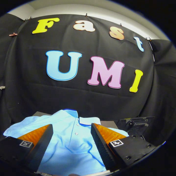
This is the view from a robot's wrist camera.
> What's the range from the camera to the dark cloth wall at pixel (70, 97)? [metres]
0.736 metres.
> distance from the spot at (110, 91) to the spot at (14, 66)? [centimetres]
111.2 centimetres.
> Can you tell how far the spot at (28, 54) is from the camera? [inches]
22.2 inches.
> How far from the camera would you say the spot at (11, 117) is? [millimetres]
549 millimetres.
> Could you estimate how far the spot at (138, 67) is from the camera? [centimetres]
84.2 centimetres.
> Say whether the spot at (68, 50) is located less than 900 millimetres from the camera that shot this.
Yep.
